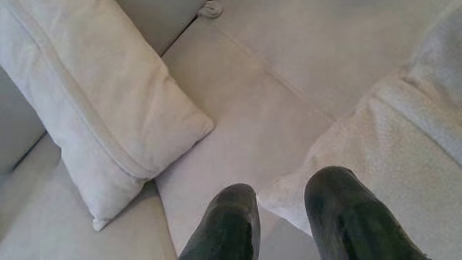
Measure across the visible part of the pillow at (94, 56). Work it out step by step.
Physical size ≈ 23.4 cm
Edges: (32, 106), (133, 26)
Size in pixels = sqrt((133 - 32)^2 + (106 - 26)^2) = 129 px
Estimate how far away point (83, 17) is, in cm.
62.7
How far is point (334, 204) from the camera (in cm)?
8.1
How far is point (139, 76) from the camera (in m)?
0.599
